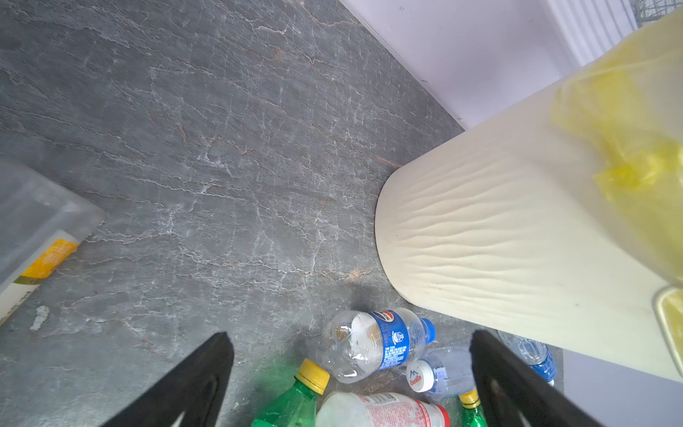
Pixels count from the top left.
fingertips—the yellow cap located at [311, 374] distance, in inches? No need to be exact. 7
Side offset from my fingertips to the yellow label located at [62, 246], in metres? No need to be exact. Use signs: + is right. -0.18
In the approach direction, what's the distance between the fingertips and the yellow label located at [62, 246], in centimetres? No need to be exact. 7
